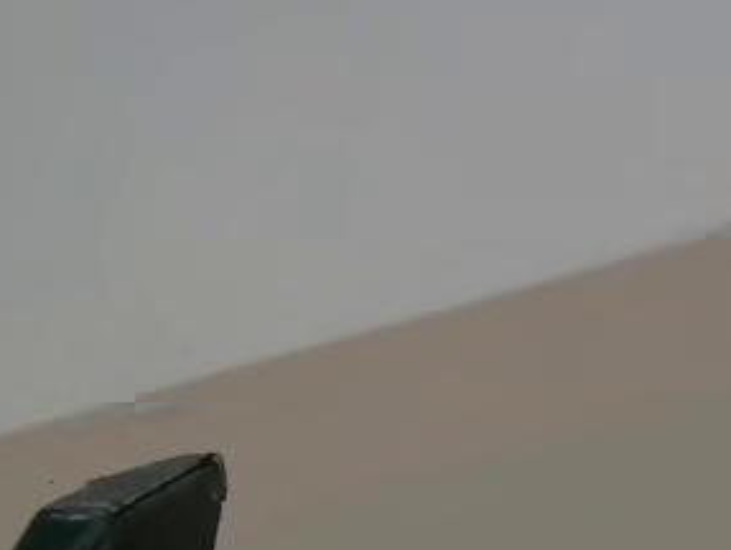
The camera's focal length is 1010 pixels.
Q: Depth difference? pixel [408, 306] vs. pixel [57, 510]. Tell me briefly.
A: About 537mm.
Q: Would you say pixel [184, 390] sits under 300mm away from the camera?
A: nope
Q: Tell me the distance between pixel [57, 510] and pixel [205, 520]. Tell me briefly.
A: Somewhere around 23mm.
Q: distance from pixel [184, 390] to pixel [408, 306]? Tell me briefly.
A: Around 144mm.
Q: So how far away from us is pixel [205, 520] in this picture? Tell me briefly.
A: 99mm or so.
